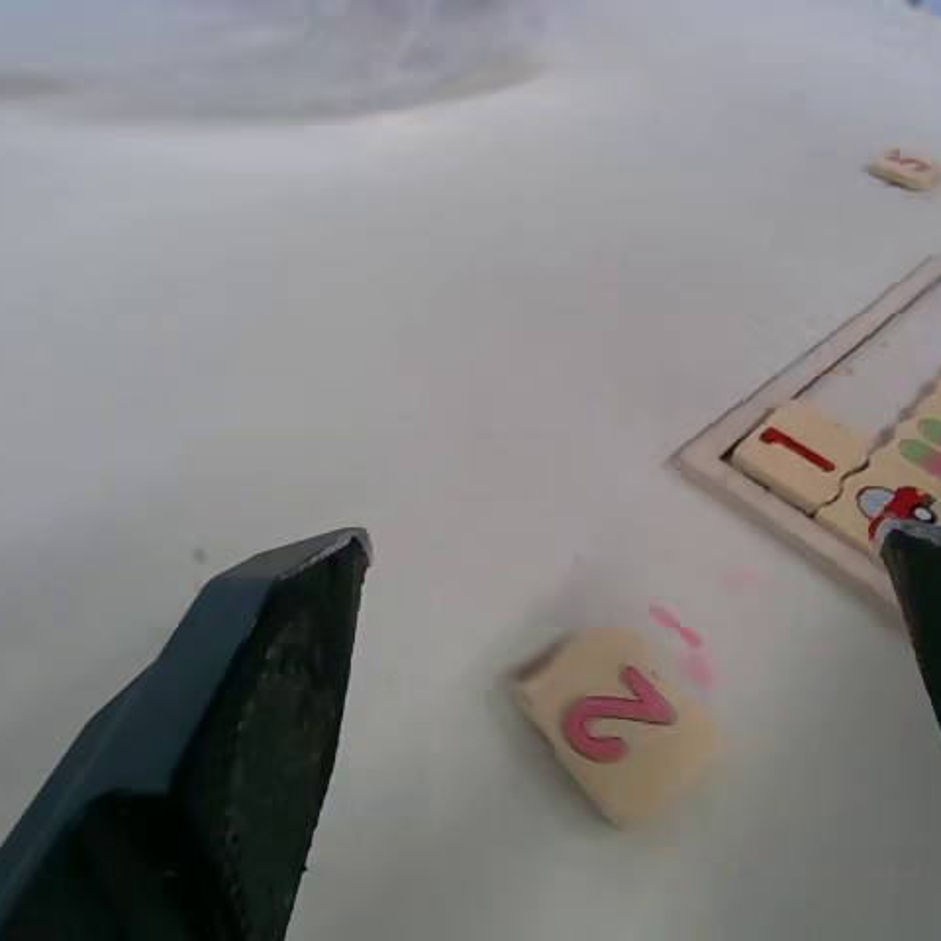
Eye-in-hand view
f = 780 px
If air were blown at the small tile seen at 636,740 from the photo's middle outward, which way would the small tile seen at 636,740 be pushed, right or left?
Right

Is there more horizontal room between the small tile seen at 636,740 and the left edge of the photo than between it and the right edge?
Yes

